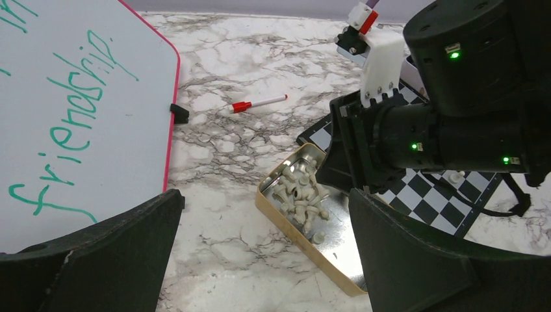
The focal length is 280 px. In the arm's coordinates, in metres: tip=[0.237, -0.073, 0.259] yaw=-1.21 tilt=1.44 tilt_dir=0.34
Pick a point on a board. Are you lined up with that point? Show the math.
Board: at (90, 63)
Spot straight below the gripper: (243, 278)
Offset right in the picture ≈ -0.201 m
Offset up in the picture ≈ 0.215 m
Picture right, in the arm's axes = (cos(yaw), sin(yaw)) = (cos(-1.21), sin(-1.21)) = (0.353, -0.936)
Picture up, in the arm's axes = (-sin(yaw), cos(yaw)) = (0.936, 0.353)
Move = offset right * picture right + offset up * picture up = -0.201 * (0.353, -0.936) + 0.215 * (0.936, 0.353) = (0.130, 0.264) m
Target = tip + move = (0.237, -0.073) + (0.130, 0.264) = (0.367, 0.191) m
Length of the move = sqrt(0.130^2 + 0.264^2) = 0.294 m
Lined up (within 0.02 m)? 0.294 >= 0.02, so no
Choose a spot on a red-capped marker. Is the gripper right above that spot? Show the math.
Red-capped marker: at (240, 106)
Spot straight below the gripper: (243, 278)
Offset right in the picture ≈ -0.022 m
Offset up in the picture ≈ 0.270 m
Picture right, in the arm's axes = (cos(yaw), sin(yaw)) = (cos(-1.21), sin(-1.21)) = (0.353, -0.936)
Picture up, in the arm's axes = (-sin(yaw), cos(yaw)) = (0.936, 0.353)
Move = offset right * picture right + offset up * picture up = -0.022 * (0.353, -0.936) + 0.270 * (0.936, 0.353) = (0.245, 0.116) m
Target = tip + move = (0.237, -0.073) + (0.245, 0.116) = (0.482, 0.043) m
Length of the move = sqrt(0.245^2 + 0.116^2) = 0.271 m
Lined up (within 0.02 m)? 0.271 >= 0.02, so no
